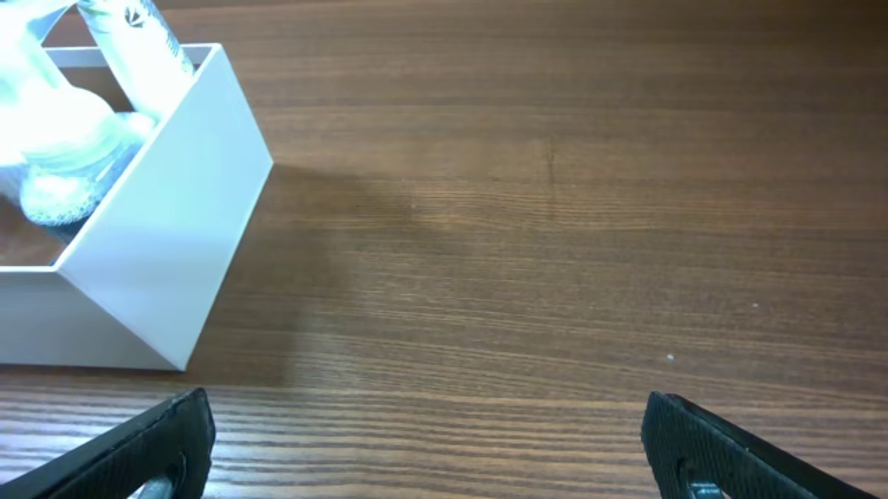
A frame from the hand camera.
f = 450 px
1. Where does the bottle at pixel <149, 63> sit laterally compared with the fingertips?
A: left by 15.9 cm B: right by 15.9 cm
A
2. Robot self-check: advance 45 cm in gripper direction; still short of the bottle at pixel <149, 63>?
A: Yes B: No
B
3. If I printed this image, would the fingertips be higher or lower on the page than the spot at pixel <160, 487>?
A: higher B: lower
A
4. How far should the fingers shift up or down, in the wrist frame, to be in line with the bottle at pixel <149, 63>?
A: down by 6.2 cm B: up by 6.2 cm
B
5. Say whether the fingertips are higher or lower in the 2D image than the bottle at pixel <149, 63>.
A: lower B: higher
A
